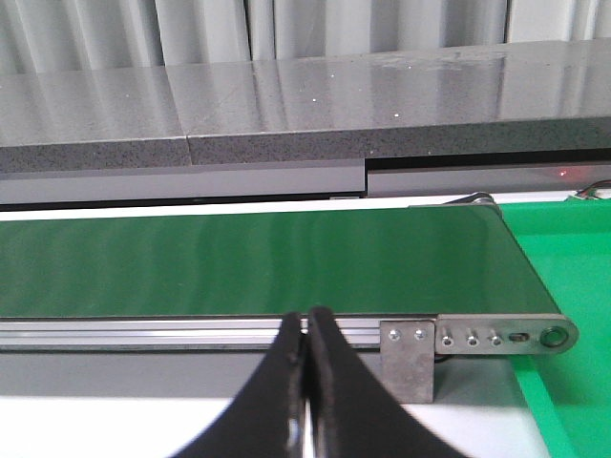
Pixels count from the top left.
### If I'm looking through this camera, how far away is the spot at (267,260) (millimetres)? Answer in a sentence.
The range from the camera to the spot at (267,260) is 358 millimetres.

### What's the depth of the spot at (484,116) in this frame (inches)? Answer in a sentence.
The estimated depth of the spot at (484,116) from the camera is 22 inches.

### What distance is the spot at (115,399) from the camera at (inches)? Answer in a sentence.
Seen from the camera, the spot at (115,399) lies at a depth of 13 inches.

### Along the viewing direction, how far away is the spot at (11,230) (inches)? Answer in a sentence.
In camera coordinates, the spot at (11,230) has a depth of 17 inches.

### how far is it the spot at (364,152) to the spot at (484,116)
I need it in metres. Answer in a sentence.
The actual distance between the spot at (364,152) and the spot at (484,116) is close to 0.15 metres.

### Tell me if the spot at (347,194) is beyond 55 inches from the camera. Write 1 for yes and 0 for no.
0

